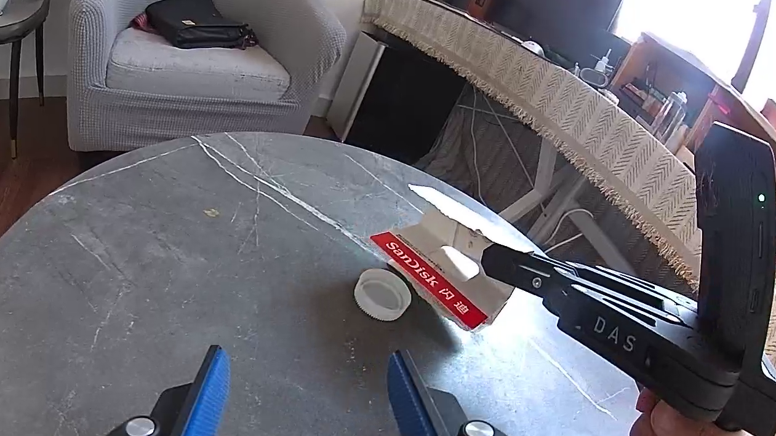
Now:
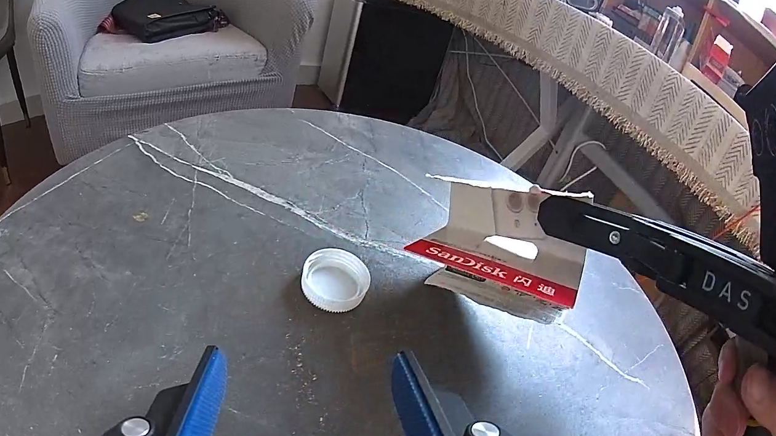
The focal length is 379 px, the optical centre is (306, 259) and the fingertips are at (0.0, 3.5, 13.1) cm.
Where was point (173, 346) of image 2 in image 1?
[247, 328]
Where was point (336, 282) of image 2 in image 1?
[382, 296]
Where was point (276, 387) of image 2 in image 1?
[334, 373]
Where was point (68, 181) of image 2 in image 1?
[136, 166]
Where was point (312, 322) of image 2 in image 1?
[361, 325]
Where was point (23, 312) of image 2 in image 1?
[95, 277]
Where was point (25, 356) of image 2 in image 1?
[98, 319]
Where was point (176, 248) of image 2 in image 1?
[246, 246]
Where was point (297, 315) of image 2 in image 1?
[349, 318]
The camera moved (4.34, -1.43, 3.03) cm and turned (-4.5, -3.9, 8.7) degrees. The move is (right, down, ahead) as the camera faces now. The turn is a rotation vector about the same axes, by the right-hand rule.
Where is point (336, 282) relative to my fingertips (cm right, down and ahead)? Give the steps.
Match in image 1: (382, 296)
Lens distortion: small
Without the rotation = (382, 296) rotated by (4.5, 3.9, -8.7) degrees = (411, 253)
Shift in x = 411 - 336 = 75 px
Pixels from centre = 411 - 306 = 105 px
Depth = (focal length × move right - pixels from centre × move ahead) / shift = (379 × 4.34 - 105 × 3.03) / 75 = (1644.86 - 318.15) / 75 = 1326.71 / 75 = 17.7 cm
Right of the camera = (x - centre x) × depth / focal length = (336 - 306) × 17.7 / 379 = 1.4 cm
Down from the camera = (y - centre y) × depth / focal length = (282 - 259) × 17.7 / 379 = 1.1 cm
From the fingertips = (right, down, depth) - fingertips = (1.4, 1.1, 17.7) - (0.0, 3.5, 13.1) = (1.4, -2.4, 4.6) cm
Between the fingers? no
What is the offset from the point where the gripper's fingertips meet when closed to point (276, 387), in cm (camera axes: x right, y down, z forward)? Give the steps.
Match in image 1: (334, 373)
Lens distortion: small
Without the rotation = (334, 373) rotated by (4.5, 3.9, -8.7) degrees = (374, 335)
Shift in x = 374 - 276 = 98 px
Pixels from centre = 374 - 306 = 68 px
Depth = (focal length × move right - pixels from centre × move ahead) / shift = (379 × 4.34 - 68 × 3.03) / 98 = (1644.86 - 206.04) / 98 = 1438.82 / 98 = 14.7 cm
Right of the camera ≈ -1.2 cm
Down from the camera ≈ 5.1 cm
From the fingertips = (right, down, depth) - fingertips = (-1.2, 5.1, 14.7) - (0.0, 3.5, 13.1) = (-1.2, 1.6, 1.6) cm
Between the fingers? no
